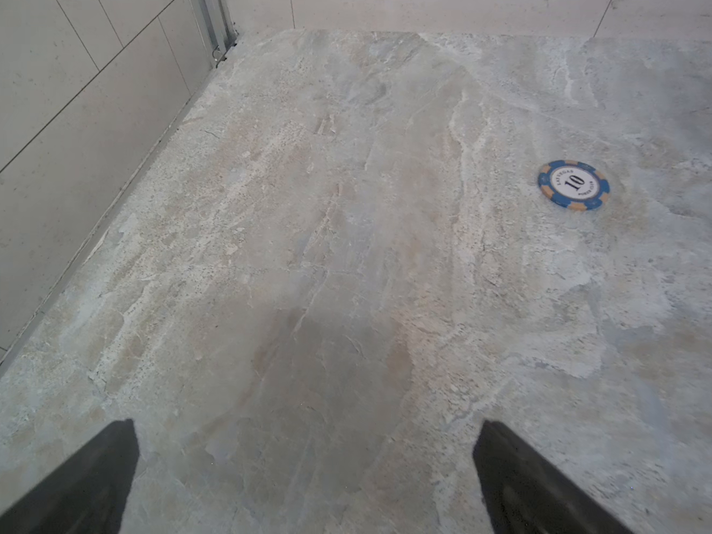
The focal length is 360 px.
> Tell me the sideways distance I'd have to cover to line up with the blue poker chip. Tell me briefly.
180 mm to the right, roughly.
> up or down, tool frame, gripper line to the blue poker chip, how far
Tell me briefly.
9 mm up in the wrist view.
> How far ahead of the fingertips is the blue poker chip, measured along the gripper's pointing direction? Tell me briefly.
Something like 165 mm.
